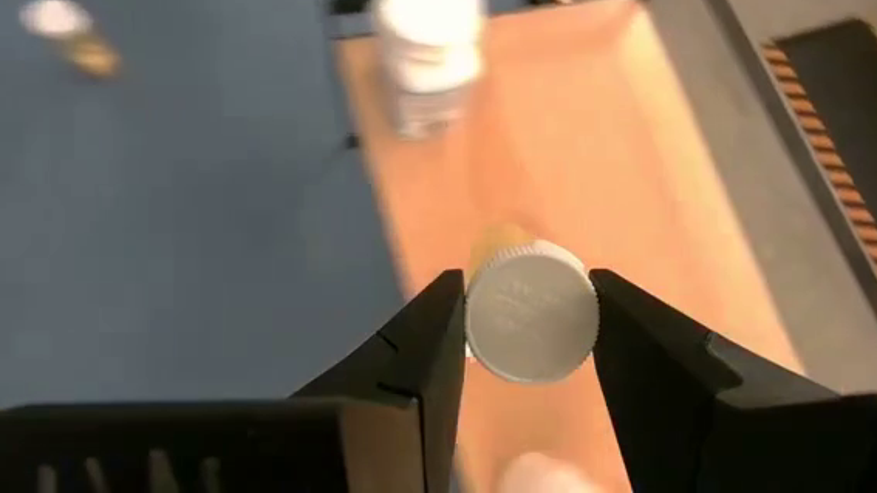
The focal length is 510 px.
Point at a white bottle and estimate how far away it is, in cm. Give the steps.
Location: (427, 0)
Opposite edges: (381, 50), (478, 50)
Apparent span = 478 − 381 = 97 px
Real span ≈ 4.1 cm
Depth = focal length × real span / apparent span = 510 × 4.1 / 97 = 21.6 cm
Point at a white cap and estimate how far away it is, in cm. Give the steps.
Location: (531, 323)
Opposite edges: (532, 243), (532, 382)
Apparent span = 382 − 243 = 139 px
Real span ≈ 2.7 cm
Depth = focal length × real span / apparent span = 510 × 2.7 / 139 = 9.9 cm
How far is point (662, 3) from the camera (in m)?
1.555
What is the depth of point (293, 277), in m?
0.379
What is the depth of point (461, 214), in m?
0.264
